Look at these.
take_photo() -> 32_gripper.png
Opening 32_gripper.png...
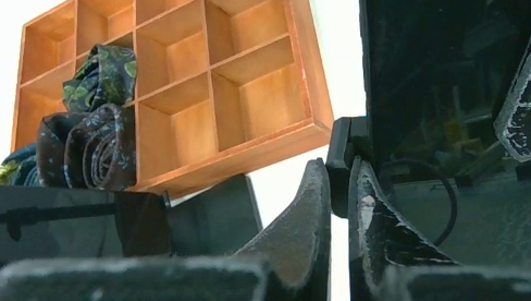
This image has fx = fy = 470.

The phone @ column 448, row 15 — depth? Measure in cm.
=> 10.9cm
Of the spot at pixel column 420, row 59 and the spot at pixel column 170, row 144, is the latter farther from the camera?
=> yes
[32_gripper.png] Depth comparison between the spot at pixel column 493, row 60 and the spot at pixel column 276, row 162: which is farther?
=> the spot at pixel column 276, row 162
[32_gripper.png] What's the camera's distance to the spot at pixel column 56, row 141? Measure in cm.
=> 47.4cm
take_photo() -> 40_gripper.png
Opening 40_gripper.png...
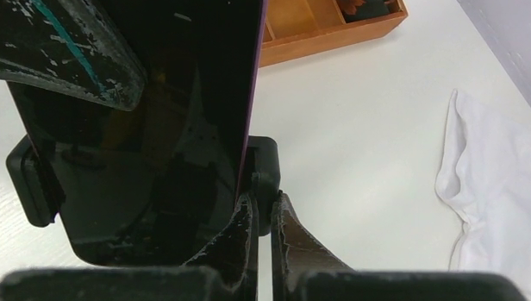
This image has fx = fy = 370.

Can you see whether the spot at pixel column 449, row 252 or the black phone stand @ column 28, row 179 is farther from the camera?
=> the spot at pixel column 449, row 252
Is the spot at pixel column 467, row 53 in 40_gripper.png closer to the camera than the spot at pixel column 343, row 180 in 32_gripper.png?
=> no
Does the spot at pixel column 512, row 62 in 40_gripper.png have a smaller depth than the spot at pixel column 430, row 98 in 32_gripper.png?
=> no
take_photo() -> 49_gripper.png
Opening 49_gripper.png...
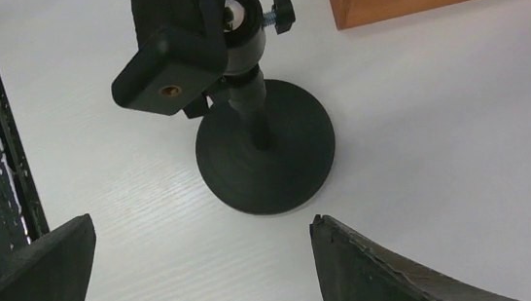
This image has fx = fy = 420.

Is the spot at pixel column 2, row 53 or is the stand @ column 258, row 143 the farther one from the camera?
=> the spot at pixel column 2, row 53
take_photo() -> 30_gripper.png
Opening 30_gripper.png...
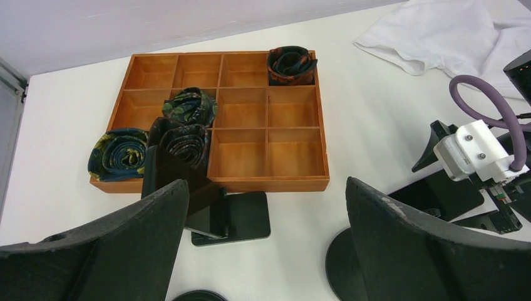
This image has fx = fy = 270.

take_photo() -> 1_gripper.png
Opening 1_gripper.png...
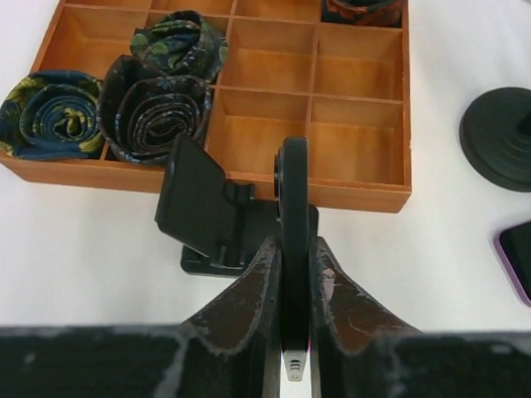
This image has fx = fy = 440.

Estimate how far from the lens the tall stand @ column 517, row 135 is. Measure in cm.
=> 39.1cm
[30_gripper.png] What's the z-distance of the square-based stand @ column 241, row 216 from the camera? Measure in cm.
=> 40.0cm
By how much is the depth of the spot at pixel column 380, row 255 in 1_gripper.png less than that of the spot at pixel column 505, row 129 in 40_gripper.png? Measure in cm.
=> 11.0cm
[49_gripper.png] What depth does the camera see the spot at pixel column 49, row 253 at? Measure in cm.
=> 9.8cm
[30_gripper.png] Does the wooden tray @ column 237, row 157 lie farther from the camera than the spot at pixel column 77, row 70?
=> no
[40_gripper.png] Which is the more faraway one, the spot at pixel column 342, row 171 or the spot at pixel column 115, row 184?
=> the spot at pixel column 342, row 171
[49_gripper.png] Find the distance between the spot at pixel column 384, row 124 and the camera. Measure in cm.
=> 35.1cm
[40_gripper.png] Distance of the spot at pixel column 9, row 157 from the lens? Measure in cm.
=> 12.5cm
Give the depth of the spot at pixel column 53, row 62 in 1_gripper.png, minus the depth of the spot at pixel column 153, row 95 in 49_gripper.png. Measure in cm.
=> 30.0cm
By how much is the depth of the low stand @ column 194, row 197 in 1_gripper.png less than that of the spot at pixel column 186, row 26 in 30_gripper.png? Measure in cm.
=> 27.1cm
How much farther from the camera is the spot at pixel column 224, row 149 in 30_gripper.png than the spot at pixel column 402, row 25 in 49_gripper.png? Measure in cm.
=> 8.6cm
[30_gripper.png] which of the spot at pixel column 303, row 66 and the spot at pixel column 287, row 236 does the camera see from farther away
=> the spot at pixel column 303, row 66
